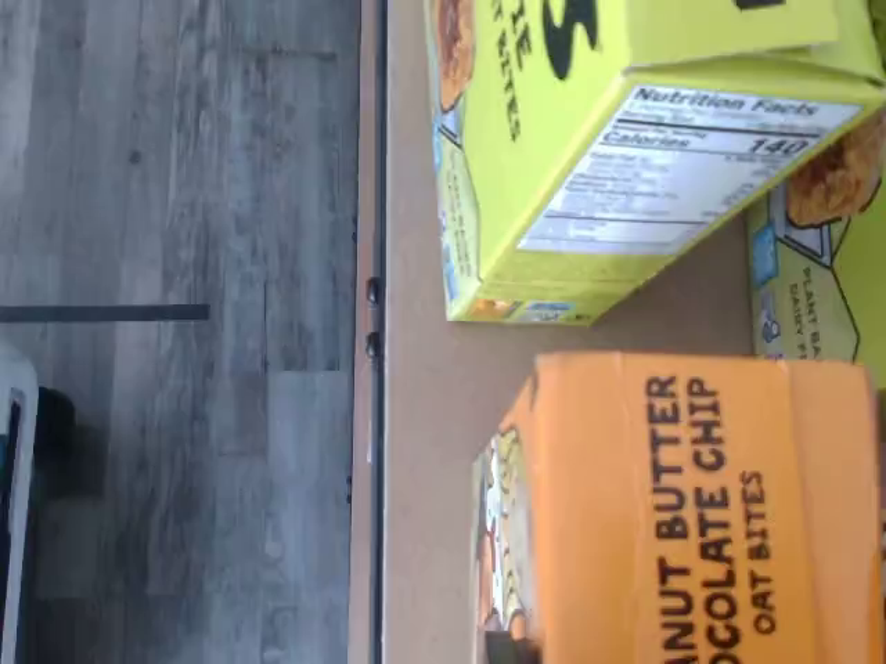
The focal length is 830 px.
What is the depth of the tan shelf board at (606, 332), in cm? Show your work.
Physical size ≈ 12.6 cm
Endpoints: (386, 331), (750, 333)
Size in pixels = √((750 − 386)² + (333 − 331)²) = 364 px
Depth = focal length × physical size / size in pixels = 830 × 12.6 / 364 = 28.7 cm
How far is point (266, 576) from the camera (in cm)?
92.1
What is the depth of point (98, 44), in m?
1.05
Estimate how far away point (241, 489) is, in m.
0.94
